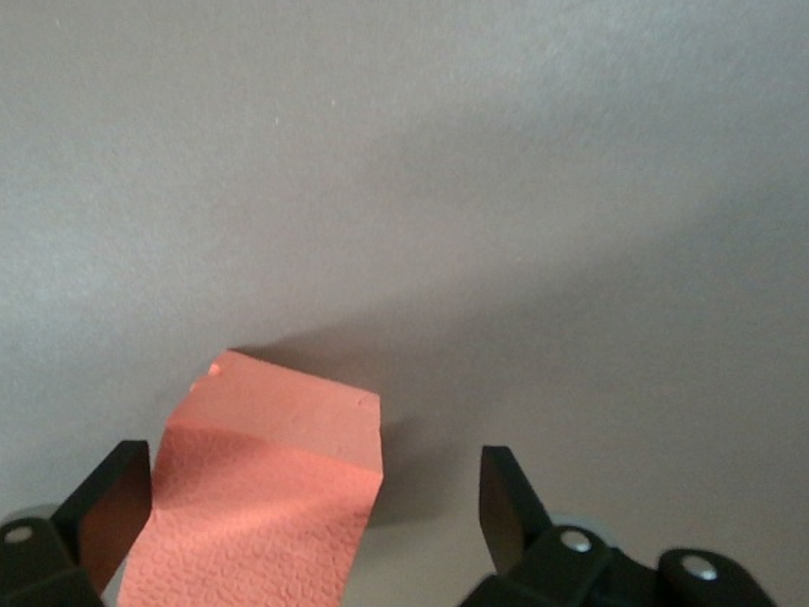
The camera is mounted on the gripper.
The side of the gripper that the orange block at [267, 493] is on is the left.
